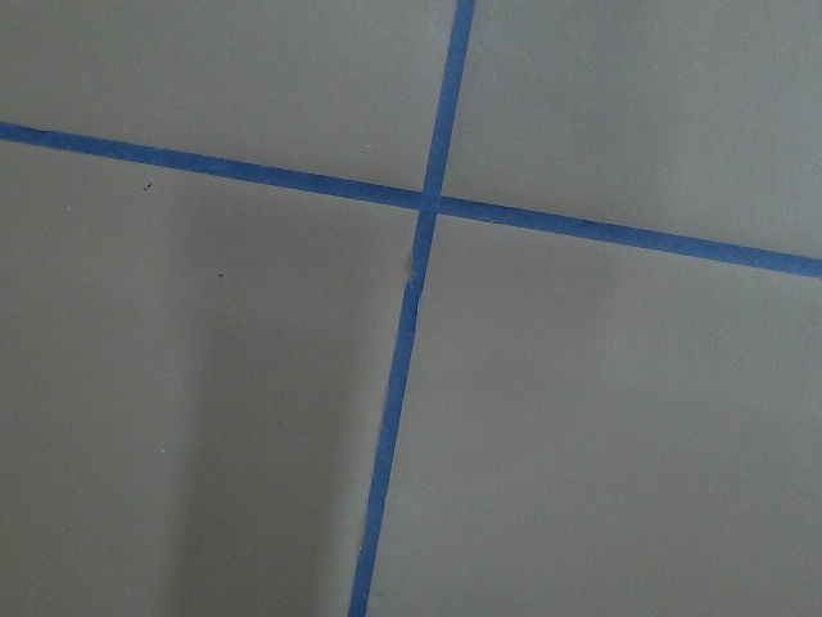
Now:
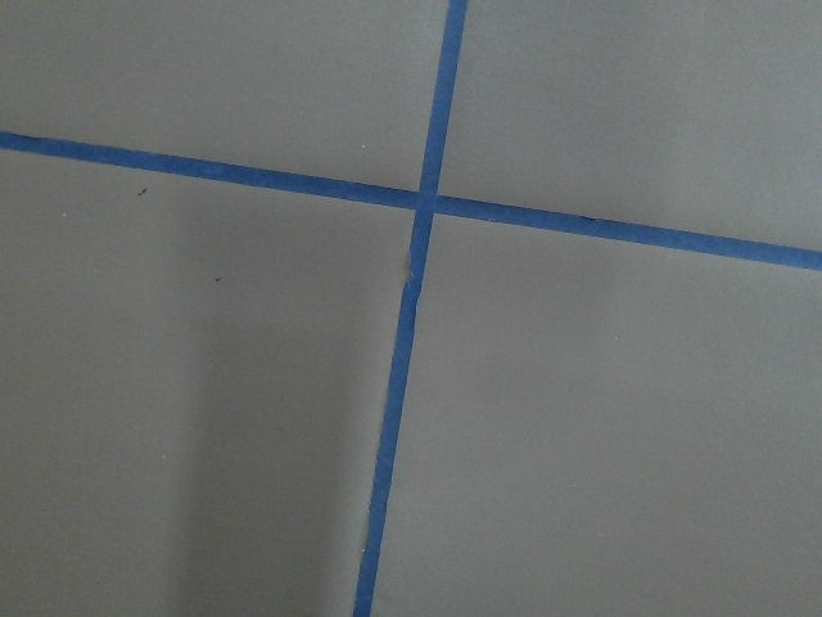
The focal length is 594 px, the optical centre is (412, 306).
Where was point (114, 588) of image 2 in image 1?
[111, 581]
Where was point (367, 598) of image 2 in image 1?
[363, 596]
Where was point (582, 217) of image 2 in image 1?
[584, 221]
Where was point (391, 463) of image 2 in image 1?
[389, 461]
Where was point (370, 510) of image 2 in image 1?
[368, 508]
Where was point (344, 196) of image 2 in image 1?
[348, 194]
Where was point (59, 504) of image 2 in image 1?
[57, 496]
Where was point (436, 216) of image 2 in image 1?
[439, 217]
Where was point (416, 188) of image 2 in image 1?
[420, 188]
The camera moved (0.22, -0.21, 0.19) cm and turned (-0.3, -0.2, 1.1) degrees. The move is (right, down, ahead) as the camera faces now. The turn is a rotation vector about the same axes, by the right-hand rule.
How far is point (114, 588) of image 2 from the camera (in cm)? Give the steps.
Same point in image 1: (111, 581)
Lens distortion: small
Without the rotation = (111, 581) rotated by (0.3, 0.2, -1.1) degrees = (120, 582)
Disparity in x = 120 - 114 = 6 px, too small to triangulate
Depth by eye ≈ 34.6 cm
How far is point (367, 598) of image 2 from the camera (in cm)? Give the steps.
Same point in image 1: (363, 596)
Lens distortion: small
Without the rotation = (363, 596) rotated by (0.3, 0.2, -1.1) degrees = (371, 593)
Disparity in y = 593 - 598 = -5 px, too small to triangulate
Depth by eye ≈ 33.9 cm
